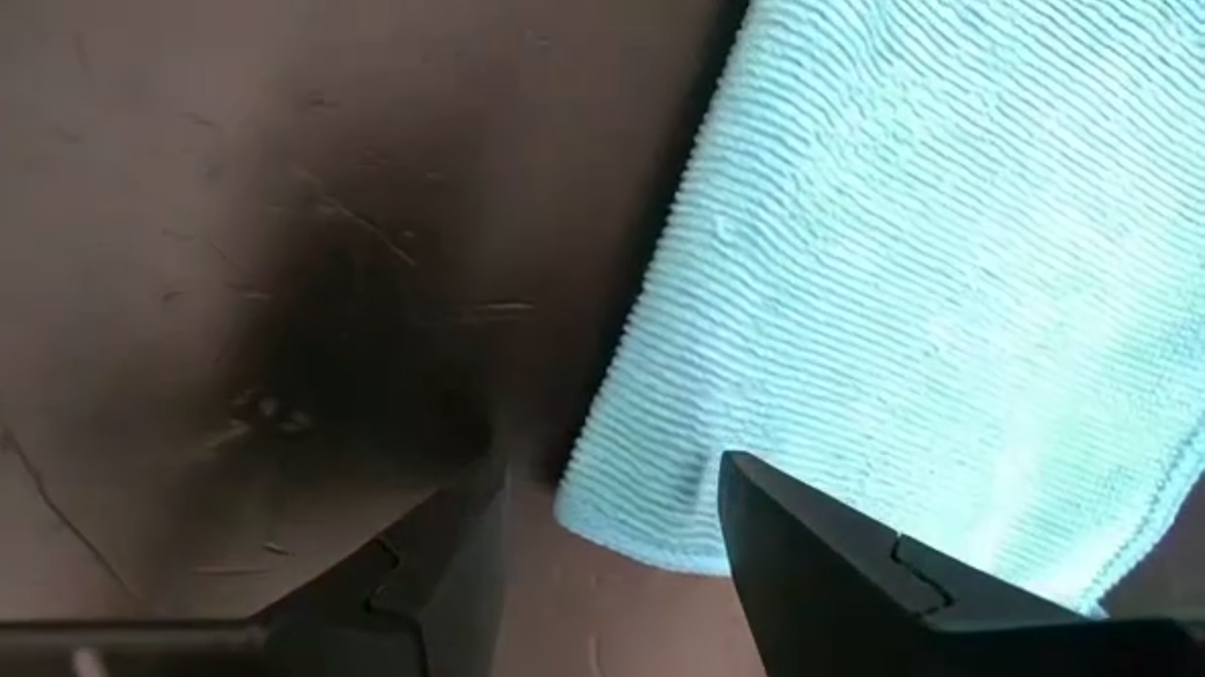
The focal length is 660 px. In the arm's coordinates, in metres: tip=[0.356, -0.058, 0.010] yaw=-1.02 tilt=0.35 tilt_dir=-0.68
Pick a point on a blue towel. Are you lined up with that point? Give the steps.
Blue towel: at (916, 325)
Going straight down, the gripper lands at: (609, 478)
Gap right in the picture: about 0.063 m
Gap up in the picture: about 0.024 m
Picture right, in the arm's axes = (cos(yaw), sin(yaw)) = (cos(-1.02), sin(-1.02)) = (0.523, -0.852)
Picture up, in the arm's axes = (-sin(yaw), cos(yaw)) = (0.852, 0.523)
Move = gap right * picture right + gap up * picture up = 0.063 * (0.523, -0.852) + 0.024 * (0.852, 0.523) = (0.053, -0.041) m
Target = tip + move = (0.356, -0.058) + (0.053, -0.041) = (0.409, -0.099) m
Distance to move = sqrt(0.053^2 + (-0.041)^2) = 0.067 m
Lined up (within 0.02 m)? 0.067 >= 0.02, so no
